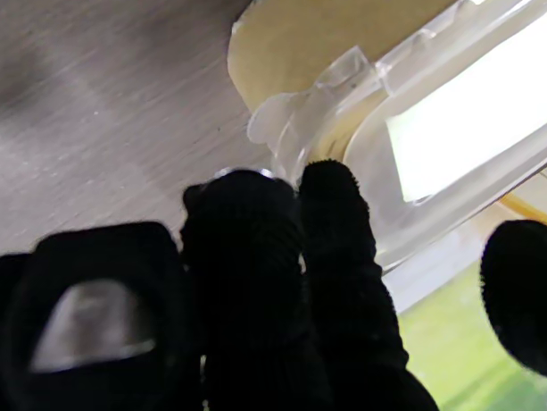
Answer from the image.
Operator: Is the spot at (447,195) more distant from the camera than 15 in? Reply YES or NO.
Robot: NO.
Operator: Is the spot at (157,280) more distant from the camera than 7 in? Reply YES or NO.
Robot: NO.
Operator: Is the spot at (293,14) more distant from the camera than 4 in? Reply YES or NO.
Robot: YES.
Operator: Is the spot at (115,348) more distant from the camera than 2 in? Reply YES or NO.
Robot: YES.
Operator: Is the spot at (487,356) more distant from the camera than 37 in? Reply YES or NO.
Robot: NO.
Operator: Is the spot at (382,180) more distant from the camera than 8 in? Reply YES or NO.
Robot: NO.
